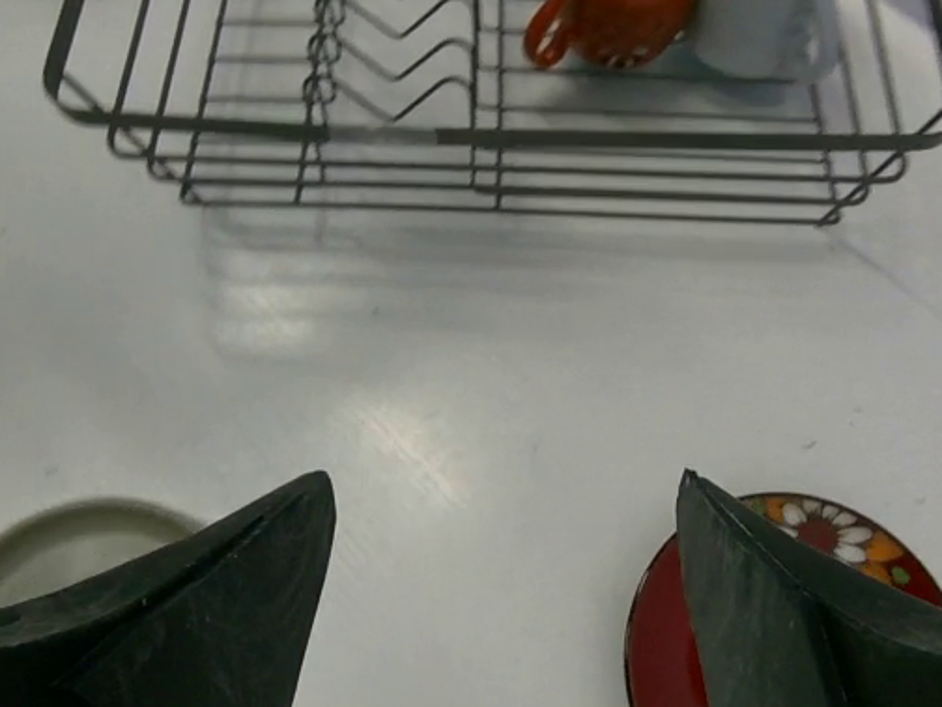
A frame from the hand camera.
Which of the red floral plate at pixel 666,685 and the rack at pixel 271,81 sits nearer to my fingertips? the red floral plate
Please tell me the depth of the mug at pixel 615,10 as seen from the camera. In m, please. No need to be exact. 0.40 m
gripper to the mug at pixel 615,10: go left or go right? right
